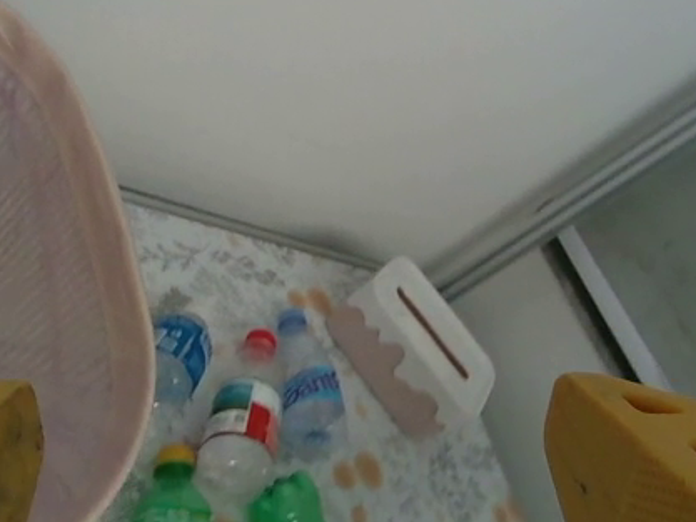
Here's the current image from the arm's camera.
Which direction would be a mistaken instruction for sliding from the lime-labelled bottle located at (174, 519) over to the blue-capped bottle located at (314, 414) in this image, right or left?
left
If the photo were read like a map with north at the top, which of the blue-capped bottle located at (314, 414) or the lime-labelled bottle located at (174, 519) would be further south?
the lime-labelled bottle
If the lime-labelled bottle located at (174, 519) and the blue-capped bottle located at (314, 414) traded places in a tray, with the blue-capped bottle located at (314, 414) moving to where the lime-labelled bottle located at (174, 519) is, which way in the image would the blue-capped bottle located at (314, 414) move, left or right?
left
